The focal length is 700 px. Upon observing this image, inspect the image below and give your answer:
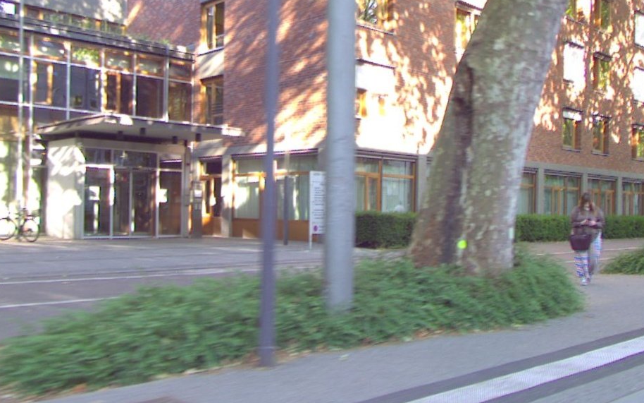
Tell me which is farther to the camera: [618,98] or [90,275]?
[618,98]

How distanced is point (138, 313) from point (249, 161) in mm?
20355

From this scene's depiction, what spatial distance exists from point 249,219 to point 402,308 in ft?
64.1

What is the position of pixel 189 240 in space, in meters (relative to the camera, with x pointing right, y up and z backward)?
(-4.31, -1.21, -22.31)

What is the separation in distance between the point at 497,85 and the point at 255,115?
18.2 m

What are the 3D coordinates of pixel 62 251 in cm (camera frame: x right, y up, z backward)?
(-650, -120, -1694)

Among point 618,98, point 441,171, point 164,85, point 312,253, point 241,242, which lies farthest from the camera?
point 618,98

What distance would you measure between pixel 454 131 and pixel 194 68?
2142 cm

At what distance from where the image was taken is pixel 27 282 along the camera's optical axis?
11100 mm

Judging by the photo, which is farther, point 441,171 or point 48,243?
point 48,243

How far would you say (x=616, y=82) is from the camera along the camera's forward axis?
38.1 m

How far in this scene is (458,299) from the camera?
727 cm

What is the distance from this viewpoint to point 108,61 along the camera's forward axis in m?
26.0

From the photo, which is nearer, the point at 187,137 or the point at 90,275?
the point at 90,275

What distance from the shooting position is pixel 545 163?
3281 centimetres

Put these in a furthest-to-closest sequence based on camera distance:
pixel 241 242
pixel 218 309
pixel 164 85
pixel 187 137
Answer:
pixel 164 85
pixel 187 137
pixel 241 242
pixel 218 309

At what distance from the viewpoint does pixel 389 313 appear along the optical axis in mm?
6603

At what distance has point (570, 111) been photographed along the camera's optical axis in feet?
113

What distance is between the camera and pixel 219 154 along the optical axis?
2706 cm

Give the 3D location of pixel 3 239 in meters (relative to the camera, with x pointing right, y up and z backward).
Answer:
(-9.48, -1.10, -19.98)

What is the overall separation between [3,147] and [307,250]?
39.2 ft

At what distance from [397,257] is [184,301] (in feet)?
12.1

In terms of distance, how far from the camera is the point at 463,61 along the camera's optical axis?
27.6 ft
